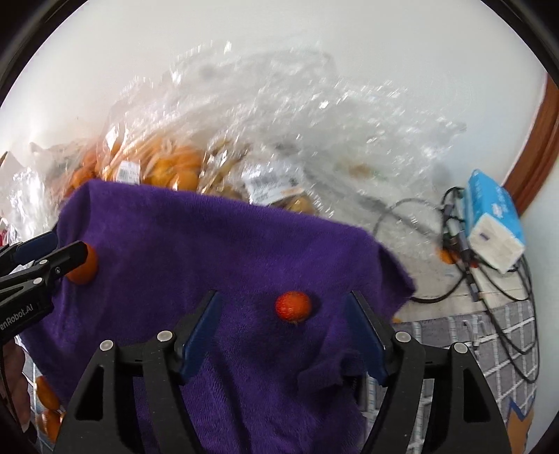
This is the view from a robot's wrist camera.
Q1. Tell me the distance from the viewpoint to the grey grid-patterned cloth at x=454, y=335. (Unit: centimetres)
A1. 13.0 cm

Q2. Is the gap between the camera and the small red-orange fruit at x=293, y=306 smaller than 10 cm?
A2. no

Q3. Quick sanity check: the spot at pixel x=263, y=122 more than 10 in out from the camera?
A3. no

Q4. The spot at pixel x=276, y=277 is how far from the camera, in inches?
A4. 6.4 in

